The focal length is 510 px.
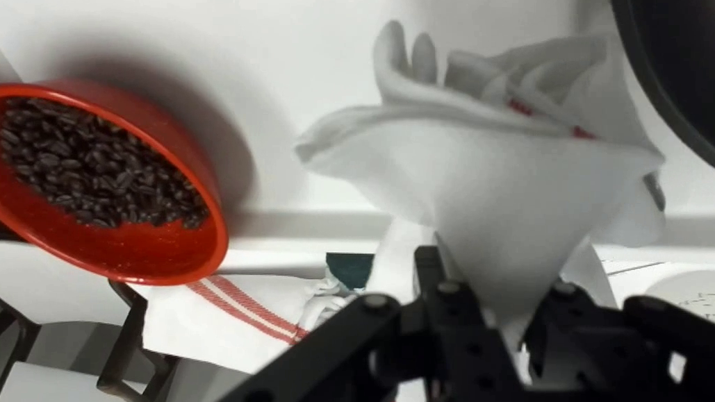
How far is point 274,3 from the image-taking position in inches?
10.21

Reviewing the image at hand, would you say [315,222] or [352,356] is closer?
[352,356]

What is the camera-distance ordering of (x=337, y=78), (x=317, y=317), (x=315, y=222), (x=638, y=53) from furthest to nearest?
(x=317, y=317) → (x=315, y=222) → (x=337, y=78) → (x=638, y=53)

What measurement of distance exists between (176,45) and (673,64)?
0.244 m

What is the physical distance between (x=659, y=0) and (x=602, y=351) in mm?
155

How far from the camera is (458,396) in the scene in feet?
0.269

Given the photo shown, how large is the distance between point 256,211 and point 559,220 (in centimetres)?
27.2

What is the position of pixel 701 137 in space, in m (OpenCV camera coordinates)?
(0.135, -0.025, 0.196)

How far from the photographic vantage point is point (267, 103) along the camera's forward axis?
30.5 centimetres

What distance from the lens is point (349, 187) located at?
1.119 ft

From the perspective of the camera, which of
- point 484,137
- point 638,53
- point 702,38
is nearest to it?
point 484,137

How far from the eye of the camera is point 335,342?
0.106 meters

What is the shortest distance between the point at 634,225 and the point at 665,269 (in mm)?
65

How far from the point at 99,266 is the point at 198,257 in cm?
7.2

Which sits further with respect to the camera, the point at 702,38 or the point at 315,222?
the point at 315,222

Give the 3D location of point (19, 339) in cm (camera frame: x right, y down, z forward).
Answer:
(-95.5, 39.2, 148.1)

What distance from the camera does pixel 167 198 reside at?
344 millimetres

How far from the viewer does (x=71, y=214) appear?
14.33 inches

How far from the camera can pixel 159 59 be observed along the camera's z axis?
0.976 ft

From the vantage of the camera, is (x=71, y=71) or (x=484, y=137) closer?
(x=484, y=137)

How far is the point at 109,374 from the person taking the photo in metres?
1.078

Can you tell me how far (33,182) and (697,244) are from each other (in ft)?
1.351

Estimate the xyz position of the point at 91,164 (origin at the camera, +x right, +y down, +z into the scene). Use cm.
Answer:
(-17.1, -2.4, 33.7)
